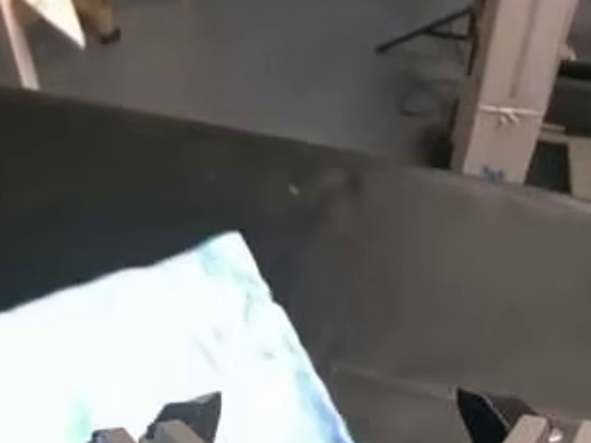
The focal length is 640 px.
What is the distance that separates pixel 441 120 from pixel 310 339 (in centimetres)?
172.9

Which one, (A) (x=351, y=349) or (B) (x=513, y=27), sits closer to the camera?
(A) (x=351, y=349)

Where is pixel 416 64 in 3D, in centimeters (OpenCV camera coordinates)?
(41.4, -53.1, 217.6)

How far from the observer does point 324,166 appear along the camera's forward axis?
37.6 centimetres

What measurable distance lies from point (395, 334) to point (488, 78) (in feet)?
2.82

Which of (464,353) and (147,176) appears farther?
(147,176)

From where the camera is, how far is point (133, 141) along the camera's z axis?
392 millimetres

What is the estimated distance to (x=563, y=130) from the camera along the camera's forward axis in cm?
183.7

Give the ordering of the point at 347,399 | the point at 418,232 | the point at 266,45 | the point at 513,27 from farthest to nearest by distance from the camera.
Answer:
the point at 266,45 > the point at 513,27 > the point at 418,232 > the point at 347,399

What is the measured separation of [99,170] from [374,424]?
21.8cm

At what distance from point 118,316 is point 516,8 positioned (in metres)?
0.89

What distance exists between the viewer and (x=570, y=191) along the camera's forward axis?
1593 millimetres

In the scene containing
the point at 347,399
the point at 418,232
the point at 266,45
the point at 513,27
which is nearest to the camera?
the point at 347,399

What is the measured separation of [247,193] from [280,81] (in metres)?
1.77

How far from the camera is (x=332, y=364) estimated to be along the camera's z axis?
0.27 metres

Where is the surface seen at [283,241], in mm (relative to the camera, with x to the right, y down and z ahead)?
(-6, 11, 329)

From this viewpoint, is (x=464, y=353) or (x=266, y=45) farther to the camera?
(x=266, y=45)

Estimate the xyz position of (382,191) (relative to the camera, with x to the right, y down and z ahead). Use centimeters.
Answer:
(4.9, -1.6, 35.9)

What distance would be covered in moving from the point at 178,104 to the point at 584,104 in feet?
4.15

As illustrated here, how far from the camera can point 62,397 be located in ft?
0.82

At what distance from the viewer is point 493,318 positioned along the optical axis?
11.48 inches

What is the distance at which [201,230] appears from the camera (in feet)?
1.10

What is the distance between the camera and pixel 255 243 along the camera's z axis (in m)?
0.33
